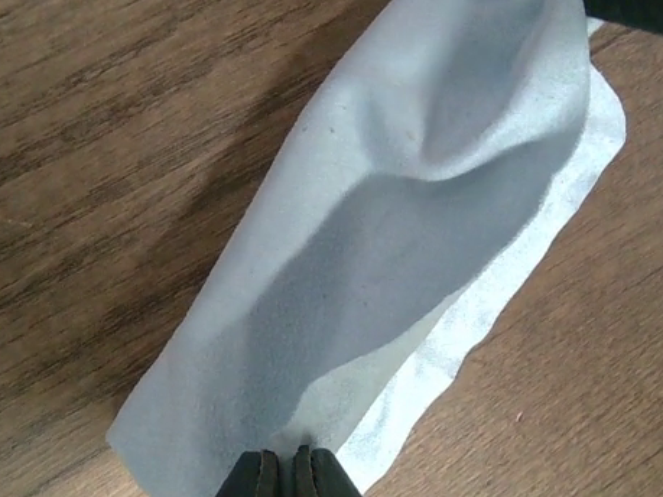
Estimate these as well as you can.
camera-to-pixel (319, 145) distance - 10.2 cm
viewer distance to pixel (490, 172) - 10.8 cm
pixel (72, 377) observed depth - 11.4 cm
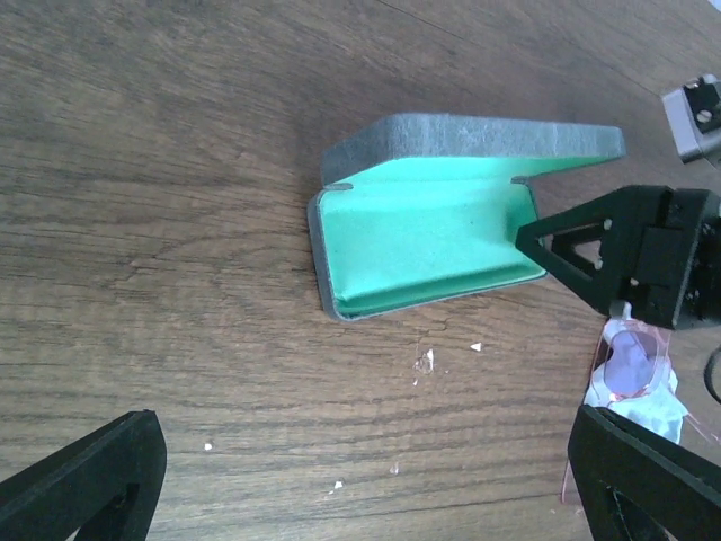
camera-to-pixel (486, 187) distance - 28.4 cm
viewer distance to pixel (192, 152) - 20.4 cm
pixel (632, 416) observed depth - 34.4 cm
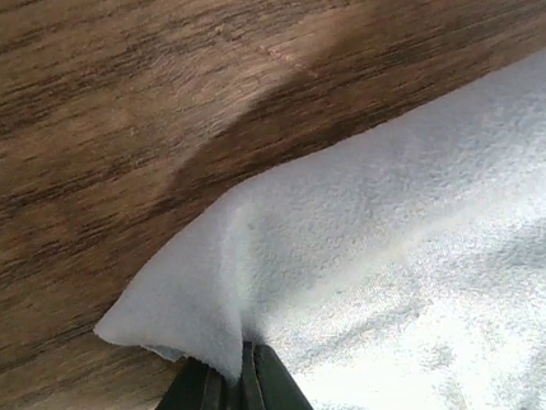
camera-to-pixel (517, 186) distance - 8.7 cm
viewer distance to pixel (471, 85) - 8.7 cm
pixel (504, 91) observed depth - 8.2 cm
